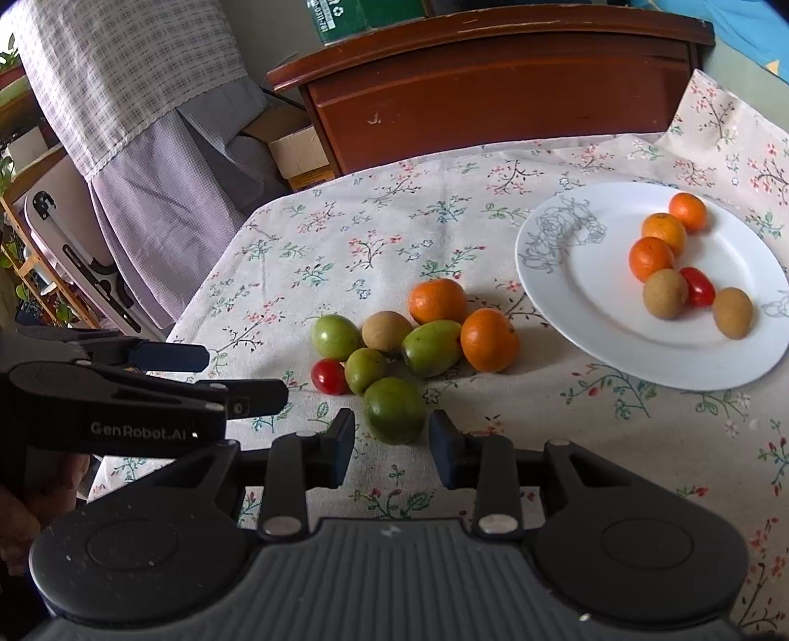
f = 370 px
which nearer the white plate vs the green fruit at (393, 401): green fruit
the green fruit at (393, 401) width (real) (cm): 3
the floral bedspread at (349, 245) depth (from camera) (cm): 32
